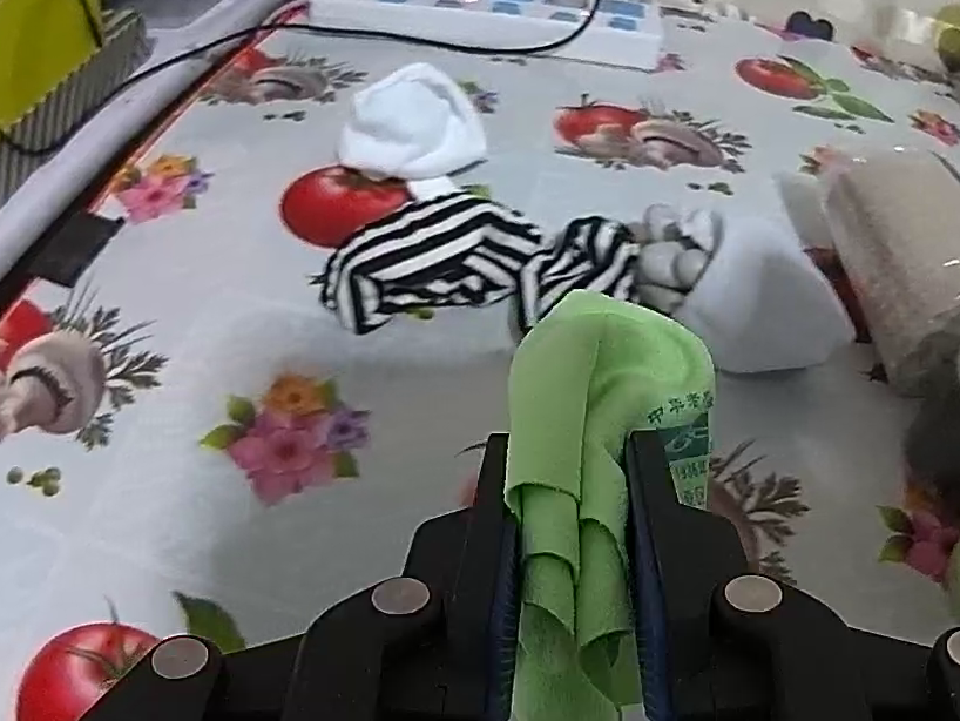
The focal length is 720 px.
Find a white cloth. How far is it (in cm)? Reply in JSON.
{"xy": [766, 301], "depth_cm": 26.8}
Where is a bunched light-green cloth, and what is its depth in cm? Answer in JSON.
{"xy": [602, 371], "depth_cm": 12.4}
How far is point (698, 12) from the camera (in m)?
0.603
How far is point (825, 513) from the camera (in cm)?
23.9
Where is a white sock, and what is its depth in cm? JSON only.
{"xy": [414, 136], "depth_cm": 33.3}
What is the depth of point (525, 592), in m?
0.090
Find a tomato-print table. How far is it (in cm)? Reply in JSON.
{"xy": [186, 506], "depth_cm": 20.5}
